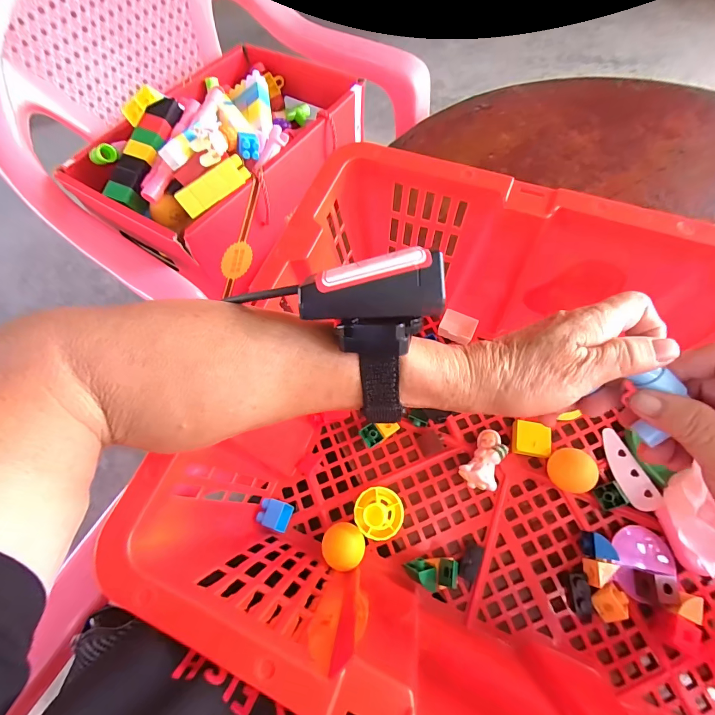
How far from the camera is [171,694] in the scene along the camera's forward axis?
161 mm

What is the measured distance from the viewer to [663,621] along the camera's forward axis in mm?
287

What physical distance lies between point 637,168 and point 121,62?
746 mm

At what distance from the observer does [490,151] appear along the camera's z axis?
0.51 m

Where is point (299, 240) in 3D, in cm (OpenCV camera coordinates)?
(-4.4, -8.8, 26.9)

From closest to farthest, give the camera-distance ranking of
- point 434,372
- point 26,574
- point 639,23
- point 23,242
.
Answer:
point 26,574 → point 434,372 → point 23,242 → point 639,23

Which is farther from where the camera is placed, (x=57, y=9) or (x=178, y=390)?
(x=57, y=9)

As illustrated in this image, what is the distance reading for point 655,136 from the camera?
50.5 centimetres

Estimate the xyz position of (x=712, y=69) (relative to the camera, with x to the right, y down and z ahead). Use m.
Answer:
(1.253, -1.015, 1.258)

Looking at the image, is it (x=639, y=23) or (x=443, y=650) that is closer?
(x=443, y=650)

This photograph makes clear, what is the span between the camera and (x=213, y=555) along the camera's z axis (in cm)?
23.4

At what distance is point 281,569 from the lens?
0.26 metres

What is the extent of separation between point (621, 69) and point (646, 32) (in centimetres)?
26.8

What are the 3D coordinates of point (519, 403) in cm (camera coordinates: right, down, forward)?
(8.6, 2.4, 19.0)

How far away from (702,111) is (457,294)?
51.9cm

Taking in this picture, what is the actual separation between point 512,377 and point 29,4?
0.69 m

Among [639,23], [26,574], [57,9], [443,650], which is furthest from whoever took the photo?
[639,23]

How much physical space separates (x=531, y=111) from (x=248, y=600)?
0.69 meters

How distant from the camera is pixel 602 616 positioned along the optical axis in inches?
11.44

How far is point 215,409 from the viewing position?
171 millimetres

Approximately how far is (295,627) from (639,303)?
0.874 ft

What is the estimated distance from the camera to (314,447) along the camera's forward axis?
36.3 centimetres

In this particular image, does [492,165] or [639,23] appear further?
[639,23]
